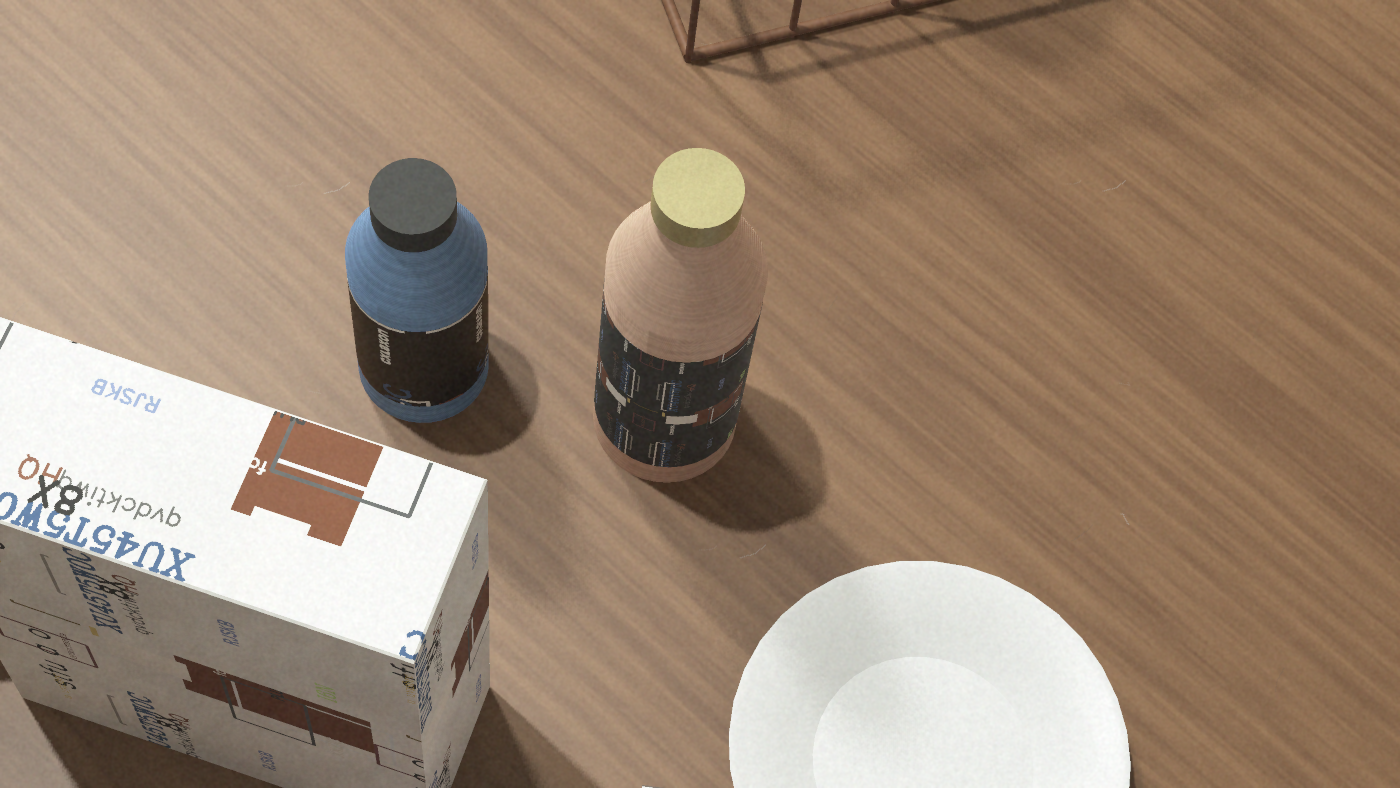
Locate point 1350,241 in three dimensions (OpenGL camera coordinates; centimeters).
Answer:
(27.0, 6.3, -99.7)

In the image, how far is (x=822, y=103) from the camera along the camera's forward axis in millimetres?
1007

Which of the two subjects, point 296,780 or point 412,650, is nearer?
point 412,650

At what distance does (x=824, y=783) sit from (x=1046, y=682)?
3.60 inches

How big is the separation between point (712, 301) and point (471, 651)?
0.466 ft

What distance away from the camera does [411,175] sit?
826 mm

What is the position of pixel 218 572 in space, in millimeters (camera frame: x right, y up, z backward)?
(-139, -51, -692)

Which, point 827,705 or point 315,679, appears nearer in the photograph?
point 315,679

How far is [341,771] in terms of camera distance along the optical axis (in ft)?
2.686

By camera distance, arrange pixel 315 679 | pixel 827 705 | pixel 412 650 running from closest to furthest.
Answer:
pixel 412 650
pixel 315 679
pixel 827 705

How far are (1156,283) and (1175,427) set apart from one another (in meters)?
0.064

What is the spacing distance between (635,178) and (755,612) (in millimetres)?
193

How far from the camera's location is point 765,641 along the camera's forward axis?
2.895 ft

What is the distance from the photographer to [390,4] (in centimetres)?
101.1

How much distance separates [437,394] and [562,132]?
0.465ft

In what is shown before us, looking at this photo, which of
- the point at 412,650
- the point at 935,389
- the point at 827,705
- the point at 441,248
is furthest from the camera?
the point at 935,389

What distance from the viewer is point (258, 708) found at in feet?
2.565

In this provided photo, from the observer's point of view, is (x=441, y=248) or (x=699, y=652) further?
(x=699, y=652)

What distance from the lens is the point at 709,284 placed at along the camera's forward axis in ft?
2.629

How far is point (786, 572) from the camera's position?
91.6cm

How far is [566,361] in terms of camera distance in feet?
3.107

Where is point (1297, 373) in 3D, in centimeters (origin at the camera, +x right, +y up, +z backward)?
(24.1, 0.8, -96.9)

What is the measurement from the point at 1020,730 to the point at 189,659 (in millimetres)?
313
